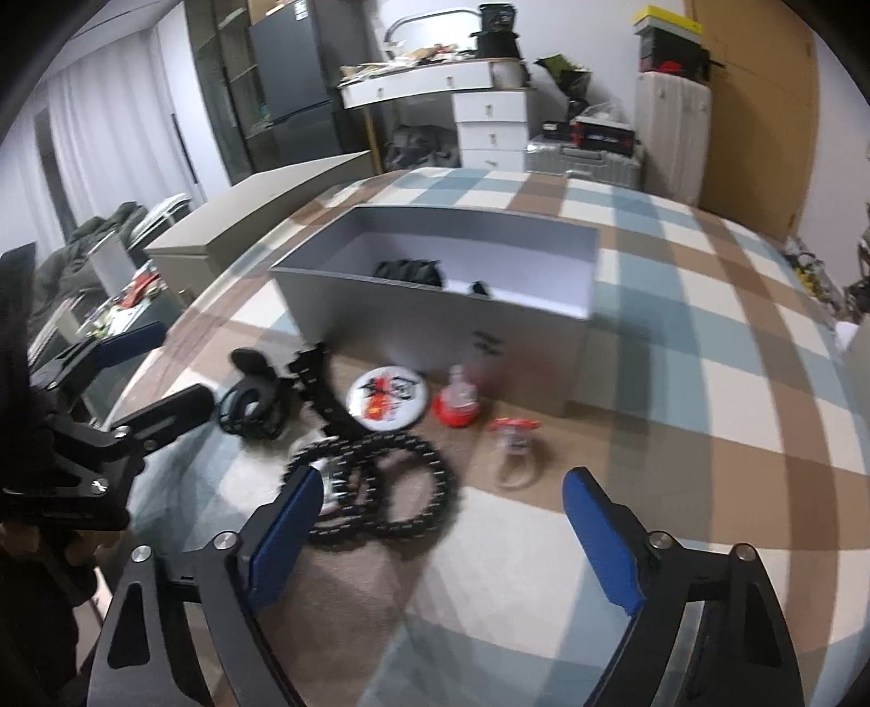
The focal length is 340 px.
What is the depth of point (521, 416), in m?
0.17
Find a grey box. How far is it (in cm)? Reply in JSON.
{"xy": [517, 342], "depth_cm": 14.1}
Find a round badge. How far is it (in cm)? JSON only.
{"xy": [387, 398], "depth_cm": 17.8}
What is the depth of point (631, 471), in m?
0.14
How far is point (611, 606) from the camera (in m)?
0.10
